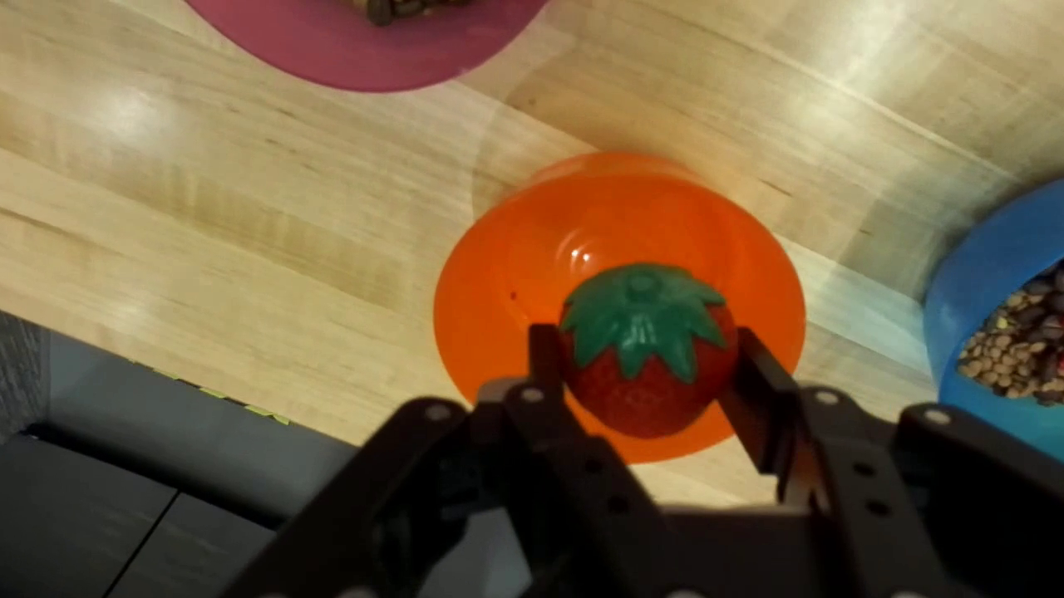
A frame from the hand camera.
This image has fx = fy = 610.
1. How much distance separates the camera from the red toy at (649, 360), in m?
about 0.136m
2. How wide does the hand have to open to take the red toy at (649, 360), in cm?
about 3.9cm
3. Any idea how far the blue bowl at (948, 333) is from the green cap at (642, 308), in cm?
about 12.2cm
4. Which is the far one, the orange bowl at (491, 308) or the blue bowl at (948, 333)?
the orange bowl
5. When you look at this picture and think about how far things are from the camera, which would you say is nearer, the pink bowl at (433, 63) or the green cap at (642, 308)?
the green cap
